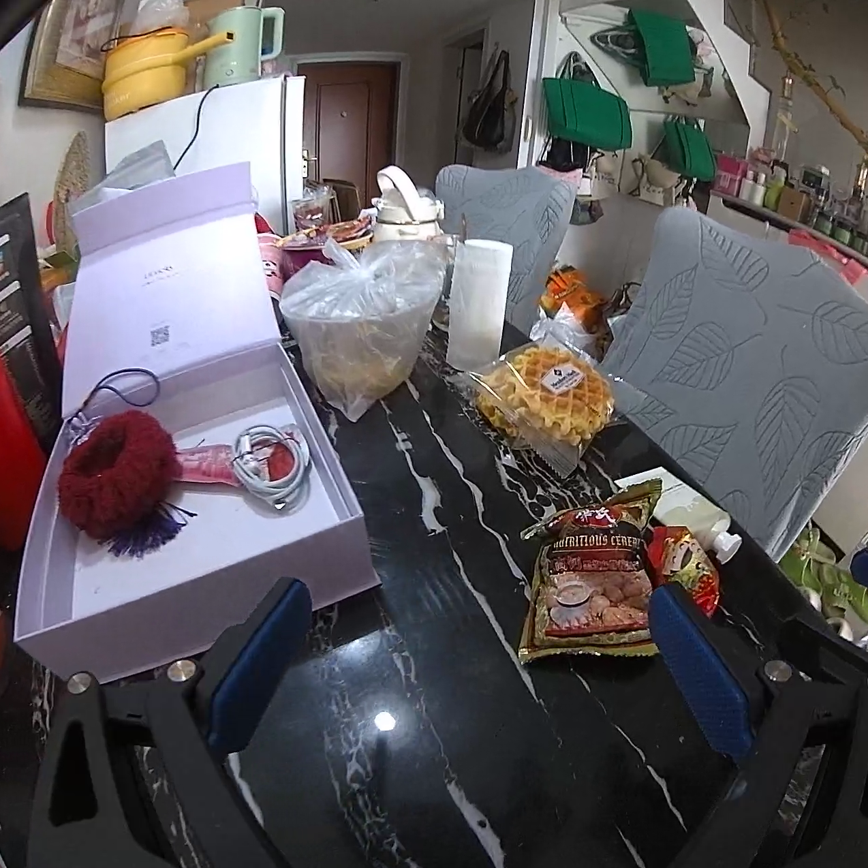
farther one between the white box at pixel <172, 256> and the red knitted ornament at pixel <116, 477>: the white box
the waffle at pixel <539, 385> depth estimate: 302 millimeters
width of the waffle at pixel <539, 385> in scene: 104 millimeters
range the red knitted ornament at pixel <116, 477> to the white box at pixel <172, 256>: 260 millimeters
